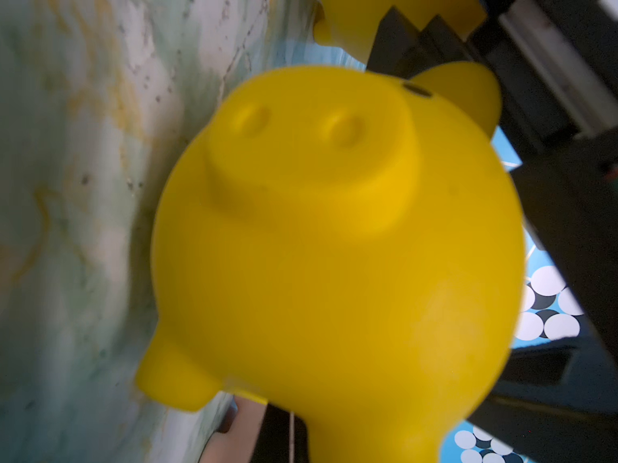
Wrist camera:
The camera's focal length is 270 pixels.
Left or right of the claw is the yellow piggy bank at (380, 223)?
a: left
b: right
b
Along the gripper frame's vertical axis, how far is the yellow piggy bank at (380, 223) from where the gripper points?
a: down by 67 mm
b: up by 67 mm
b
